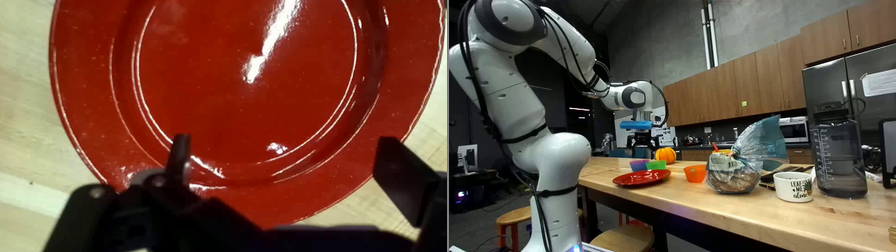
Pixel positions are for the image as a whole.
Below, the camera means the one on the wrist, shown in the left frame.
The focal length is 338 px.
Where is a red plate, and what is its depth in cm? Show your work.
Position in the image: (245, 96)
Edges: (52, 85), (433, 85)
Size in the image = 433 - 52 = 381 px
Real size ≈ 24.6 cm
Distance from the camera = focal length · real size / size in the image = 338 · 24.6 / 381 = 21.8 cm
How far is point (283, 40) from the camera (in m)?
0.227
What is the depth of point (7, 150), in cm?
23.9
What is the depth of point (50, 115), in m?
0.233
